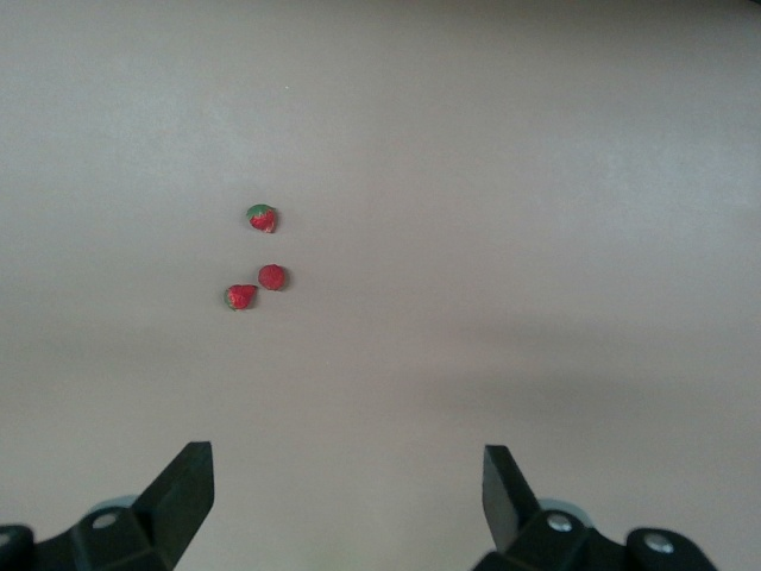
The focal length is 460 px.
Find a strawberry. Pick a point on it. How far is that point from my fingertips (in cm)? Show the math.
Where the fingertips would meet: pixel (353, 454), depth ≈ 16.4 cm
Strawberry: pixel (263, 217), depth ≈ 54.7 cm
Ahead = object depth - fingertip depth = 54.7 - 16.4 = 38.3 cm
Right of the fingertips ≈ -13.2 cm
Down from the fingertips ≈ -14.3 cm
Straight-line distance = √(ahead² + right² + down²) = √(38.3² + (-13.2)² + (-14.3)²) = 43.0 cm
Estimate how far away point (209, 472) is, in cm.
14.5
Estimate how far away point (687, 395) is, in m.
0.626
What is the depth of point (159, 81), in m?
0.544
